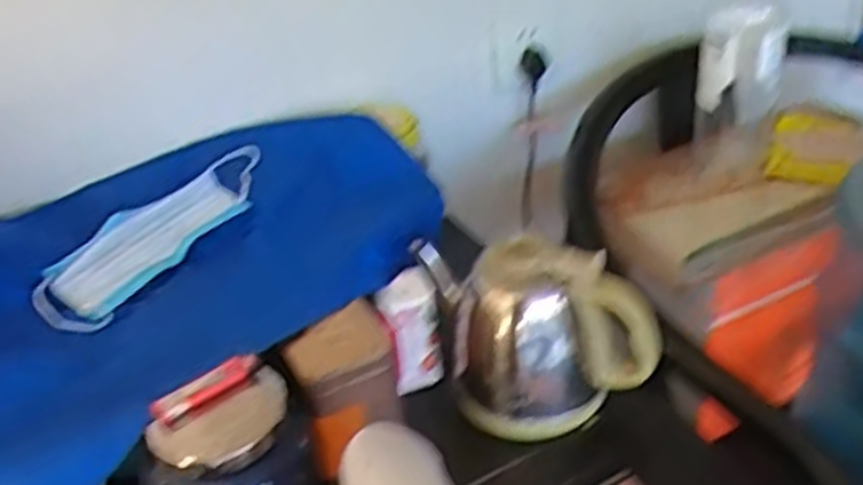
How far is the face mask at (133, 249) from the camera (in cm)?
78.9
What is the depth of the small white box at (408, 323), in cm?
77.5
